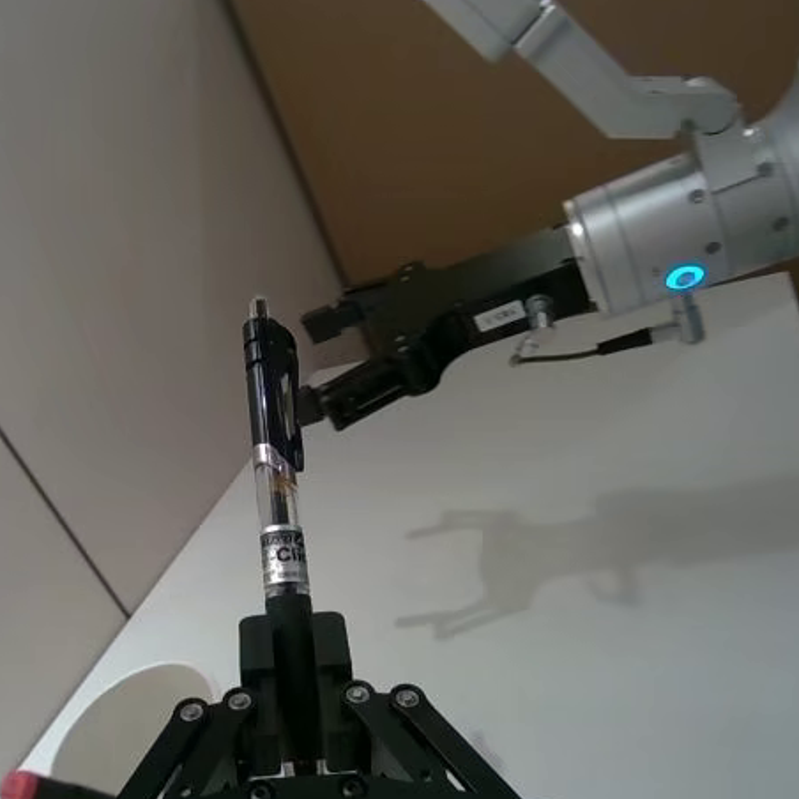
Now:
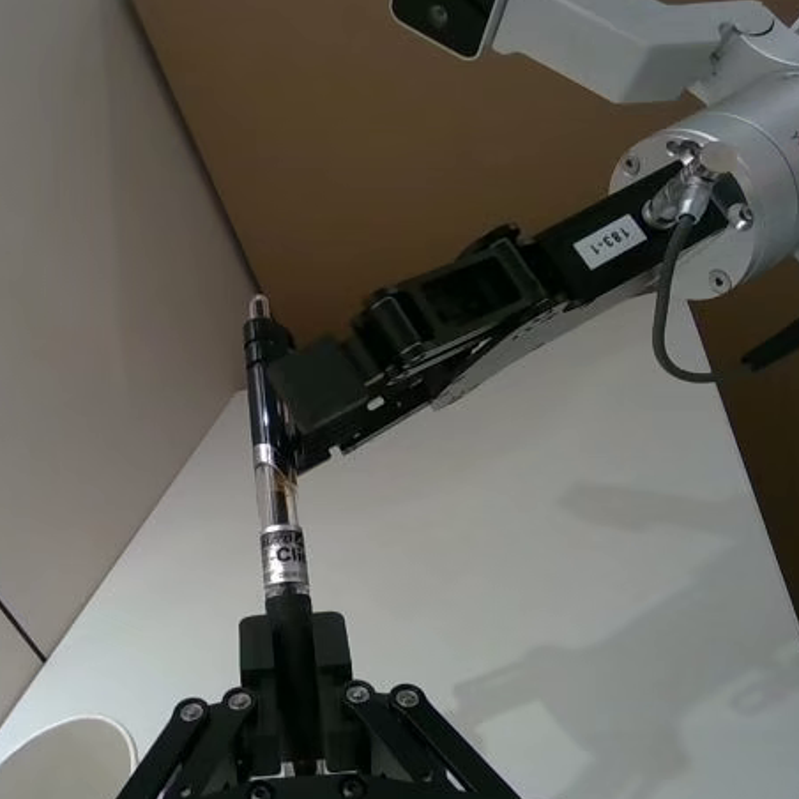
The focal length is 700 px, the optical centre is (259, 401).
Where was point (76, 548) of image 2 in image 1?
[160, 514]
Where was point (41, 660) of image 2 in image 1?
[125, 616]
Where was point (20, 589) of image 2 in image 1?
[107, 549]
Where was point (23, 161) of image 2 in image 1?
[116, 143]
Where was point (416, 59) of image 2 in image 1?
hidden
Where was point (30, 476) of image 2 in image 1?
[119, 443]
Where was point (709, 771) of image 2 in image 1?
[785, 760]
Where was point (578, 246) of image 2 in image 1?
moved
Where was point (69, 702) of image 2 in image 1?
[151, 655]
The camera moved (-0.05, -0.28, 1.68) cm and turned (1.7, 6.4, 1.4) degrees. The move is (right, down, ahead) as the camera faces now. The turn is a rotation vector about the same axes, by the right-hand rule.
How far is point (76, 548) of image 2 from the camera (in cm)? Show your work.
Same point in image 1: (160, 514)
Lens distortion: small
With the camera's turn undone = (160, 514) rotated by (-1.7, -6.4, -1.4) degrees = (81, 542)
Parallax in y = 542 − 548 = -6 px, too small to triangulate
Depth by eye ≈ 61.4 cm
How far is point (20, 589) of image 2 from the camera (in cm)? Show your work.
Same point in image 1: (107, 549)
Lens distortion: small
With the camera's turn undone = (107, 549) rotated by (-1.7, -6.4, -1.4) degrees = (25, 581)
Parallax in y = 581 − 589 = -8 px, too small to triangulate
Depth by eye ≈ 55.4 cm
